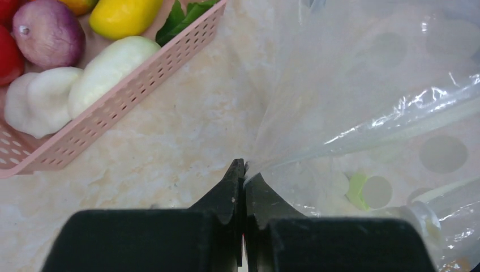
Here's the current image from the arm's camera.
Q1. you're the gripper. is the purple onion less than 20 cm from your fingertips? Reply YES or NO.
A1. NO.

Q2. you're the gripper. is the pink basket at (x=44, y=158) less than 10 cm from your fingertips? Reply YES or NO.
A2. NO.

